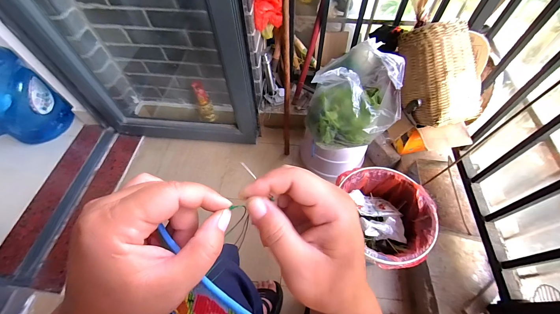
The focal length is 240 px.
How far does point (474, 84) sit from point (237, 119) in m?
0.849

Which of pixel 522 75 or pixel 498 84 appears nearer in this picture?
pixel 522 75

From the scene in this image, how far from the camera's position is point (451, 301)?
2.359ft

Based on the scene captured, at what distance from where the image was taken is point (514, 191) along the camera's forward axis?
83.6 cm

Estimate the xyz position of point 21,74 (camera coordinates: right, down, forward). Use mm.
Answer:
(-1098, -349, 1035)

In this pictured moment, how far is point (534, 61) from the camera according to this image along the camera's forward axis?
781mm

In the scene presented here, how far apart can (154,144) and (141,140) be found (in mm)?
59

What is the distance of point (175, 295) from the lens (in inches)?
5.42

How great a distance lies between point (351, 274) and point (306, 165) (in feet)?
3.194

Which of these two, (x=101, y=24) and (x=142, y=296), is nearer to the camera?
(x=142, y=296)

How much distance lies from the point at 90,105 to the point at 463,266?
1627 millimetres

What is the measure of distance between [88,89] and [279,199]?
1.227 metres

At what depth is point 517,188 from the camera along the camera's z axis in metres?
0.826

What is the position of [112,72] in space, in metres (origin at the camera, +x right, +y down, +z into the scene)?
(-0.725, -0.368, 1.057)

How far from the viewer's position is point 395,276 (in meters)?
0.869

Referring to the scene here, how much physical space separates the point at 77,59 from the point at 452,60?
1.307m

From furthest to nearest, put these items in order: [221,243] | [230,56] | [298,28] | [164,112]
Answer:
[164,112], [298,28], [230,56], [221,243]

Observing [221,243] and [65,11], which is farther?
[65,11]

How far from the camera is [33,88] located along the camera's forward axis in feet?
3.560

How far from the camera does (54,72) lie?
100.8 cm

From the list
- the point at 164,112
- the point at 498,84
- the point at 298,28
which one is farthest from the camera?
the point at 164,112

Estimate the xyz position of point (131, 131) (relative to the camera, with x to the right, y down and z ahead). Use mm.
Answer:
(-756, -130, 1246)

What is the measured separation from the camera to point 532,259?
60.3 cm
